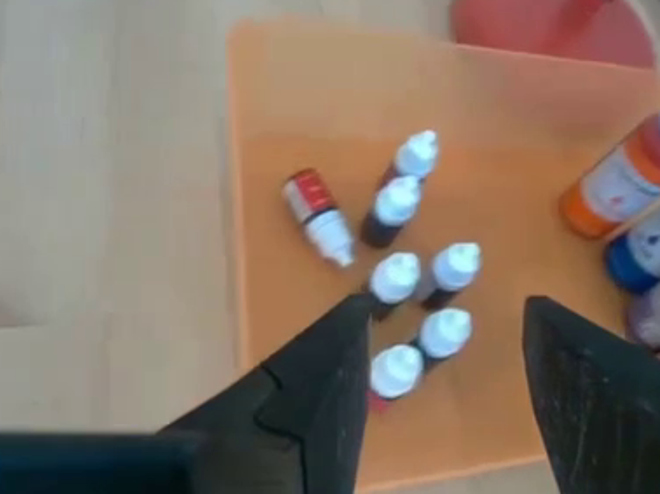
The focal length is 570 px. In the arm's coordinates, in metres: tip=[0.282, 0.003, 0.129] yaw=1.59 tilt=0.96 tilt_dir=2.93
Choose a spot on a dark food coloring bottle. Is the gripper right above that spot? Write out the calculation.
Dark food coloring bottle: pixel (398, 198)
Going straight down, the gripper lands at: (315, 463)
Gap right in the picture ≈ 0.022 m
Gap up in the picture ≈ 0.105 m
Picture right, in the arm's axes = (cos(yaw), sin(yaw)) = (cos(1.59), sin(1.59)) = (-0.019, 1.000)
Picture up, in the arm's axes = (-sin(yaw), cos(yaw)) = (-1.000, -0.019)
Move = gap right × picture right + gap up × picture up = 0.022 × (-0.019, 1.000) + 0.105 × (-1.000, -0.019) = (-0.105, 0.020) m
Goal = tip + move = (0.282, 0.003) + (-0.105, 0.020) = (0.177, 0.023) m
Distance to move = √((-0.105)² + 0.020²) = 0.107 m
Lined up (within 0.02 m)? 0.107 ≥ 0.02, so no
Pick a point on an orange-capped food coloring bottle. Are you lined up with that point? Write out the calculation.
Orange-capped food coloring bottle: pixel (659, 156)
Going straight down, the gripper lands at: (315, 463)
Gap right in the picture ≈ 0.150 m
Gap up in the picture ≈ 0.139 m
Picture right, in the arm's axes = (cos(yaw), sin(yaw)) = (cos(1.59), sin(1.59)) = (-0.019, 1.000)
Picture up, in the arm's axes = (-sin(yaw), cos(yaw)) = (-1.000, -0.019)
Move = gap right × picture right + gap up × picture up = 0.150 × (-0.019, 1.000) + 0.139 × (-1.000, -0.019) = (-0.142, 0.147) m
Goal = tip + move = (0.282, 0.003) + (-0.142, 0.147) = (0.140, 0.150) m
Distance to move = √((-0.142)² + 0.147²) = 0.204 m
Lined up (within 0.02 m)? 0.204 ≥ 0.02, so no
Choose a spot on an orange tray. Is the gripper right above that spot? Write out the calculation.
Orange tray: pixel (341, 88)
Going straight down, the gripper lands at: (315, 463)
Gap right in the picture ≈ -0.007 m (as if seen from straight overhead; perspective puts the point's pixel right of the landing spot)
Gap up in the picture ≈ 0.164 m
Picture right, in the arm's axes = (cos(yaw), sin(yaw)) = (cos(1.59), sin(1.59)) = (-0.019, 1.000)
Picture up, in the arm's axes = (-sin(yaw), cos(yaw)) = (-1.000, -0.019)
Move = gap right × picture right + gap up × picture up = -0.007 × (-0.019, 1.000) + 0.164 × (-1.000, -0.019) = (-0.164, -0.010) m
Goal = tip + move = (0.282, 0.003) + (-0.164, -0.010) = (0.118, -0.007) m
Distance to move = √((-0.164)² + (-0.010)²) = 0.164 m
Lined up (within 0.02 m)? 0.164 ≥ 0.02, so no
